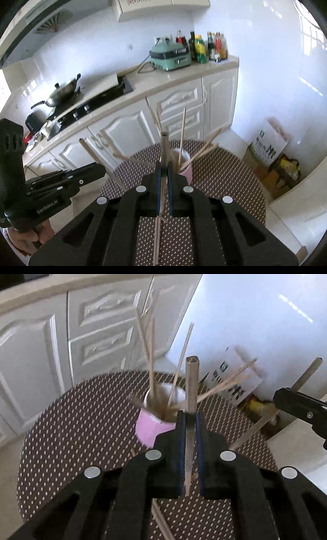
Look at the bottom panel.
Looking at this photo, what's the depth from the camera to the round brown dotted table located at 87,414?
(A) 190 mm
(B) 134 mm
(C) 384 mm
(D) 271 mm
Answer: (C) 384 mm
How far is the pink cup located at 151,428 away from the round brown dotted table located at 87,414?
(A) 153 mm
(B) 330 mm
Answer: (A) 153 mm
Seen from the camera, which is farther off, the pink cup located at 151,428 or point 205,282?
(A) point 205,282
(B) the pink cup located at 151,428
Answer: (A) point 205,282
